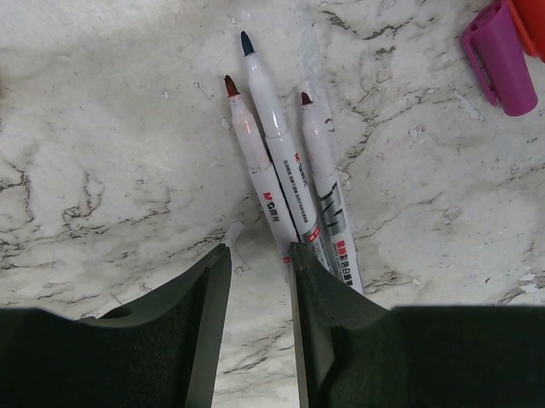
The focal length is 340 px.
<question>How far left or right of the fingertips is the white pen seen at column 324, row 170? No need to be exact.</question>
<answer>For the white pen seen at column 324, row 170: 3 cm right.</answer>
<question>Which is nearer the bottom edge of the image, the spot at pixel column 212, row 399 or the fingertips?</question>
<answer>The spot at pixel column 212, row 399 is nearer the bottom of the image than the fingertips.</answer>
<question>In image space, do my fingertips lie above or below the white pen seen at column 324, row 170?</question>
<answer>The fingertips appear below the white pen seen at column 324, row 170 in the camera image.</answer>
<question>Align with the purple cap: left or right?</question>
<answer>right</answer>
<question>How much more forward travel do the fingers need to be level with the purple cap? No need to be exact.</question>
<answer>I'd say 3 cm.</answer>
